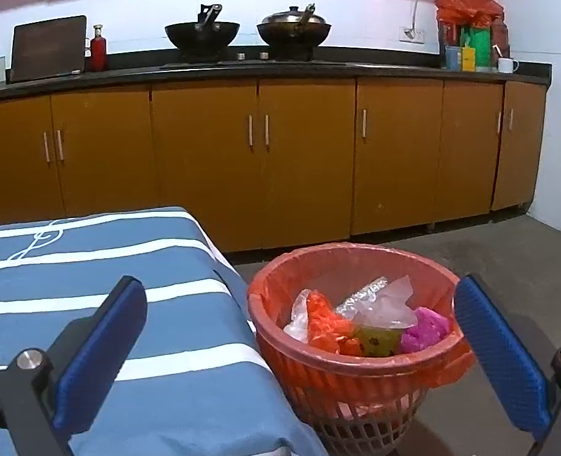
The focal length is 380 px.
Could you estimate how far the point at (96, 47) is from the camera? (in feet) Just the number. 4.6
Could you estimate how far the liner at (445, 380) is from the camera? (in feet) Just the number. 1.2
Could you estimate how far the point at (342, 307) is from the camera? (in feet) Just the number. 1.7
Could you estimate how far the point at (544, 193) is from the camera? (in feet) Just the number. 5.4
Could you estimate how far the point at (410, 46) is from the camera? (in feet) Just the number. 5.9
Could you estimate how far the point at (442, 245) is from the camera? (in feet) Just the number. 5.0
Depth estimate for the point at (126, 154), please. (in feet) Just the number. 3.9
